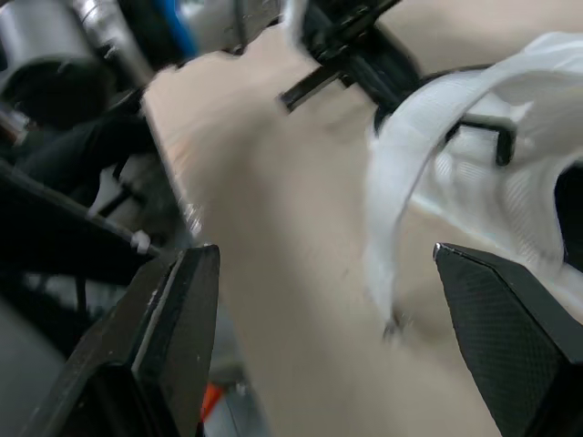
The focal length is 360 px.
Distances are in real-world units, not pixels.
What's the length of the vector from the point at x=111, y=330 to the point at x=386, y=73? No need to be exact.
21 cm
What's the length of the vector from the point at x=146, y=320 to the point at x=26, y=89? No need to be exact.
25 cm
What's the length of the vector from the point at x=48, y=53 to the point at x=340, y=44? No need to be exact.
19 cm
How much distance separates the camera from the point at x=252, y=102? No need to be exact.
33 cm
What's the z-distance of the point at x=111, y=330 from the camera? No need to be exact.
6 cm
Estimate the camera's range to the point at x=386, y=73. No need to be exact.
22 cm
